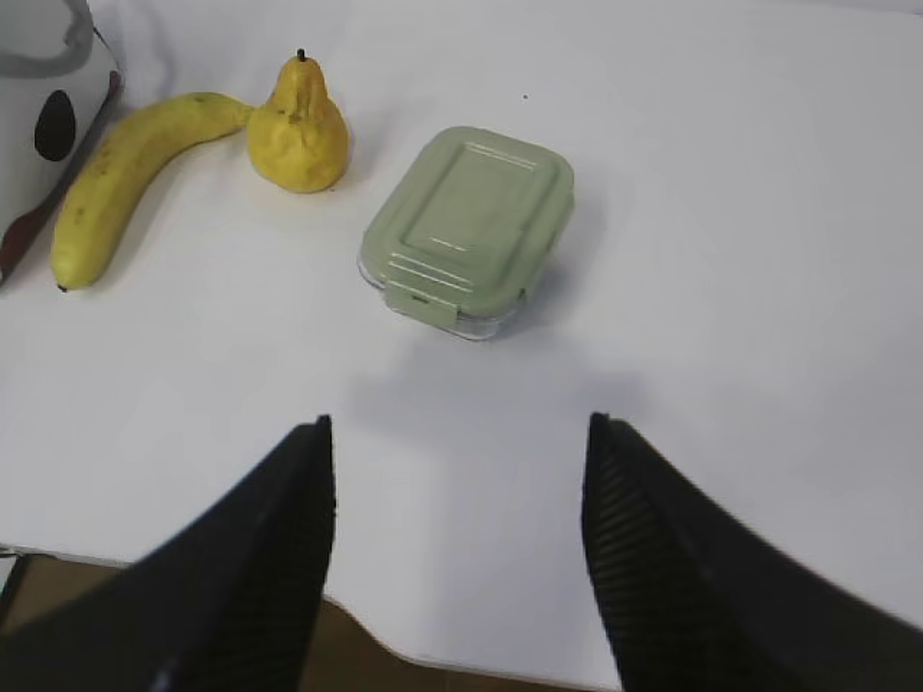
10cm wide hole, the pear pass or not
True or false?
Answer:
True
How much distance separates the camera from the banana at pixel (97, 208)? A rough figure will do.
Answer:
Approximately 46cm
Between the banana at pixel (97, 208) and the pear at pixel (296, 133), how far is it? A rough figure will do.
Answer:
Approximately 14cm
